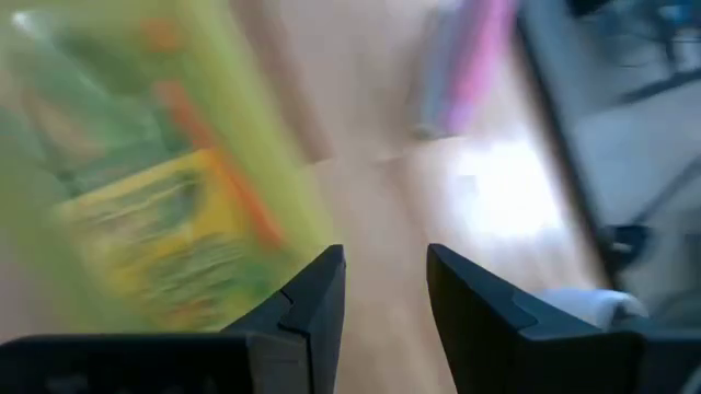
| proximity winner the case seen at (142, 208) vs the spot at pixel (333, 166) | The case seen at (142, 208) |
| camera depth of the spot at pixel (90, 221) | 19.5 centimetres |
| the spot at pixel (500, 377) vs the spot at pixel (15, 325) nearer | The spot at pixel (500, 377) |
| the spot at pixel (366, 366) z distance from camera | 26.8 centimetres |
| shallower of the spot at pixel (462, 310) and the spot at pixel (528, 19) | The spot at pixel (462, 310) |
| true distance the spot at pixel (15, 325) to the case seen at (142, 208) | 7.9 centimetres |
